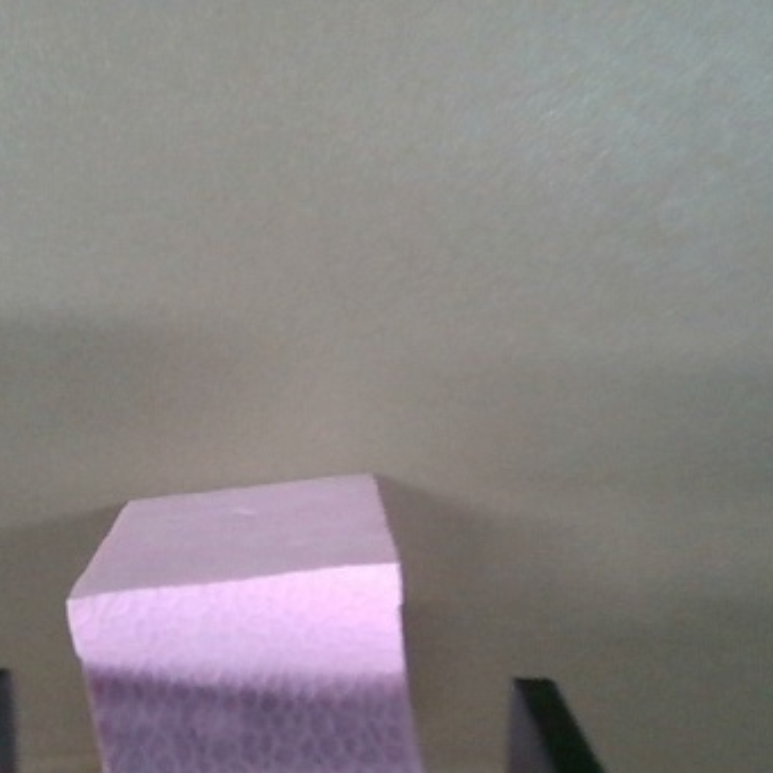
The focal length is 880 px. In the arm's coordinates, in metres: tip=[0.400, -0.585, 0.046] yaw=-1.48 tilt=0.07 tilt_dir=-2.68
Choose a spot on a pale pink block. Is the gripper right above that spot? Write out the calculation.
Pale pink block: at (251, 690)
Spot straight below the gripper: (263, 724)
Offset right in the picture ~ -0.001 m
Offset up in the picture ~ 0.018 m
Picture right, in the arm's axes = (cos(yaw), sin(yaw)) = (cos(-1.48), sin(-1.48)) = (0.091, -0.996)
Picture up, in the arm's axes = (-sin(yaw), cos(yaw)) = (0.996, 0.091)
Move = offset right * picture right + offset up * picture up = -0.001 * (0.091, -0.996) + 0.018 * (0.996, 0.091) = (0.018, 0.003) m
Target = tip + move = (0.400, -0.585) + (0.018, 0.003) = (0.418, -0.582) m
Distance to move = sqrt(0.018**2 + 0.003**2) = 0.018 m
Lined up (within 0.02 m)? 0.018 < 0.02, so yes
